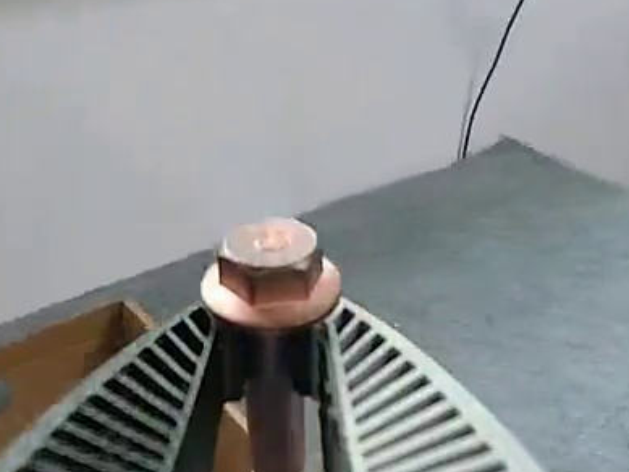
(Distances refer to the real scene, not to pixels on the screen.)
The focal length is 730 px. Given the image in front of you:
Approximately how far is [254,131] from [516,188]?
0.296 metres

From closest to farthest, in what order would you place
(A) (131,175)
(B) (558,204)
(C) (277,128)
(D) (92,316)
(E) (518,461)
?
(E) (518,461) → (D) (92,316) → (A) (131,175) → (C) (277,128) → (B) (558,204)

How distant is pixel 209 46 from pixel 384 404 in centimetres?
46.1

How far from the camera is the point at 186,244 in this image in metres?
0.576

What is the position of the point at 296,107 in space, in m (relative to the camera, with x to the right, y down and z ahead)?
(-0.014, -0.105, 0.590)

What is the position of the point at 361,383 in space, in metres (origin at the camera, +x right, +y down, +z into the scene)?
(0.006, 0.020, 0.102)

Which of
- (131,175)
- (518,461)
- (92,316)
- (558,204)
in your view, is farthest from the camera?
(558,204)

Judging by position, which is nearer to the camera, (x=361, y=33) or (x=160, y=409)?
(x=160, y=409)

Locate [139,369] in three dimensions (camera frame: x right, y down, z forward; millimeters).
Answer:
(-26, 20, 109)

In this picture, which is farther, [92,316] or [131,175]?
[131,175]

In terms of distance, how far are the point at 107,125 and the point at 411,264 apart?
0.258 meters

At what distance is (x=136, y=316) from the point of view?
0.390 metres

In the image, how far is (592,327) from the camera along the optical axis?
19.95 inches

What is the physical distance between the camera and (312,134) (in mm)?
611

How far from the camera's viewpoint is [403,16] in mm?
622

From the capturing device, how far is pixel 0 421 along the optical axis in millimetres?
377

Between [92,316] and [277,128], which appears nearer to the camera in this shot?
[92,316]

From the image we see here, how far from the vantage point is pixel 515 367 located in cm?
46.6

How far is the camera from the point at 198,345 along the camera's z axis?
114mm

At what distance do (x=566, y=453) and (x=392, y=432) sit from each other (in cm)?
34.1

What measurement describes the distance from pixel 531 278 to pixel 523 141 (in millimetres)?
266

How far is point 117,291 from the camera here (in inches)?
21.27

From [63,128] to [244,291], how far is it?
0.407 metres
